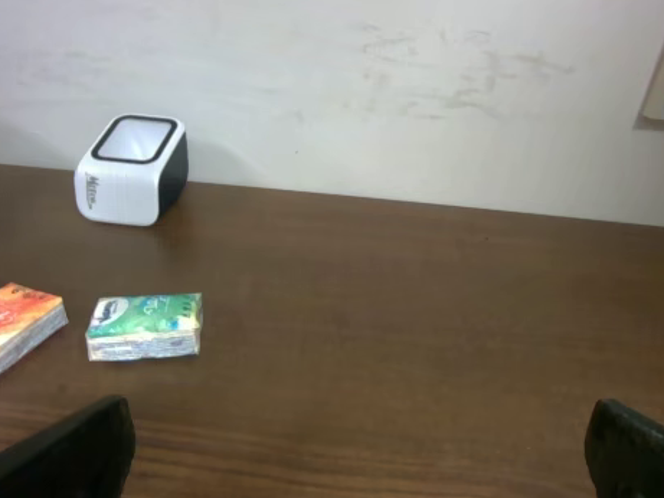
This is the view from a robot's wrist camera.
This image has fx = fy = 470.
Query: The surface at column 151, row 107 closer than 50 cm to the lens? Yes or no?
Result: no
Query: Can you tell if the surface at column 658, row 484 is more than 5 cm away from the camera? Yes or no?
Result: yes
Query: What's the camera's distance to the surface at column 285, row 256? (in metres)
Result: 0.486 m.
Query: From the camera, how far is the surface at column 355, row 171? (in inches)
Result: I'd estimate 24.5 in.
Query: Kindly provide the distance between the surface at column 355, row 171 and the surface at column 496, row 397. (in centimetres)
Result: They're about 37.2 cm apart.
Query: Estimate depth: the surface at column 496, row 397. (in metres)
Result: Around 0.329 m.
